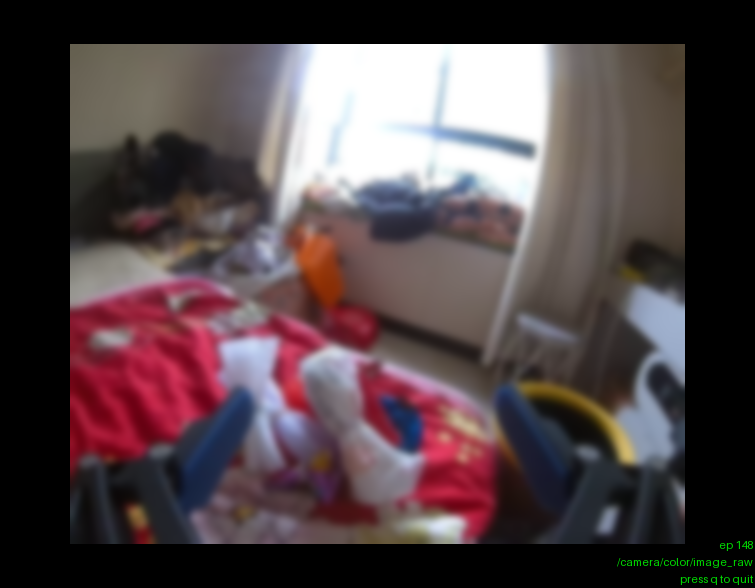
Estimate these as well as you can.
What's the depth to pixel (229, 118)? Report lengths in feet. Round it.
roughly 7 ft
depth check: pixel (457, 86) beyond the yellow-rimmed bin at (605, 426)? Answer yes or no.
yes
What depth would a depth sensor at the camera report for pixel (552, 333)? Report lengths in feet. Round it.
roughly 3 ft
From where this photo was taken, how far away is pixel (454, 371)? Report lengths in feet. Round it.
roughly 5 ft
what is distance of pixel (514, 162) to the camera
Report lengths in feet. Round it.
roughly 6 ft
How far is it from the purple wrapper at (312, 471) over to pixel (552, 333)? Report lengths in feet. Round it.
roughly 4 ft
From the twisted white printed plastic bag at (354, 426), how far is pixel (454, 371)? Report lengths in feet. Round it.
roughly 4 ft
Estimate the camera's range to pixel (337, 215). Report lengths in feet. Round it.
roughly 6 ft
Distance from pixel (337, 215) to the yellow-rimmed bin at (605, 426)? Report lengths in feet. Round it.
roughly 6 ft
